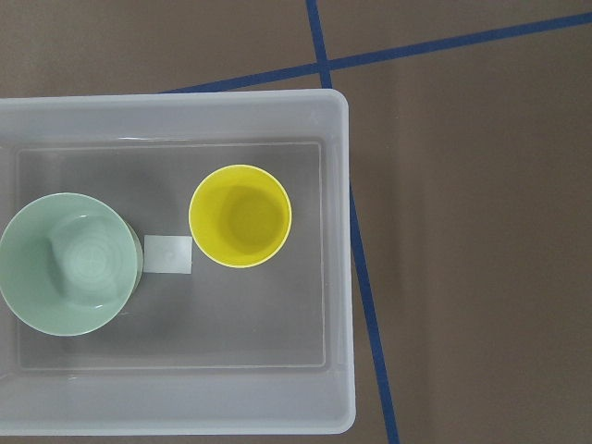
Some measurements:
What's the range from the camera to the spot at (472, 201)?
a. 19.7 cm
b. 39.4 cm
b

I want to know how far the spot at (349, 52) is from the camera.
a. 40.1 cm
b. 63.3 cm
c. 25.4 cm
a

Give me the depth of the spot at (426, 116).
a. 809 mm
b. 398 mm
b

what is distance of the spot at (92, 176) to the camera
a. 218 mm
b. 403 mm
b

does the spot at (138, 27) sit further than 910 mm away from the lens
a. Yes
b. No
b

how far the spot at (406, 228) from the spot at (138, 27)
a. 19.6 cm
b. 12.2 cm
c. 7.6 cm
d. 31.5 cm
d

